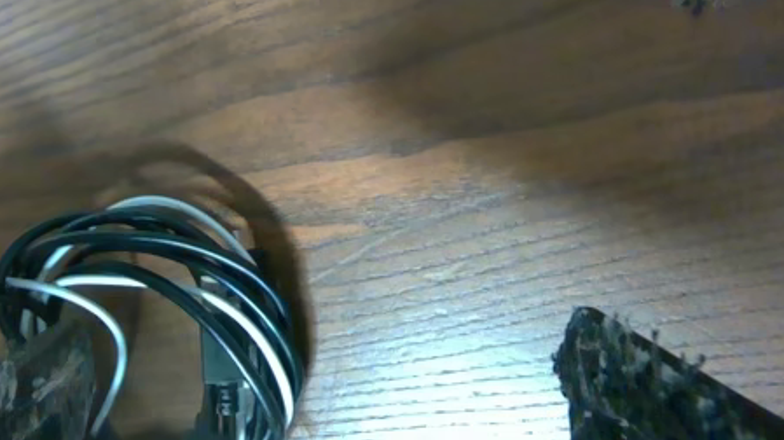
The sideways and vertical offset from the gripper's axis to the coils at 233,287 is 3 cm to the left and 3 cm down.
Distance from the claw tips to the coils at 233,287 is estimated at 8 cm.
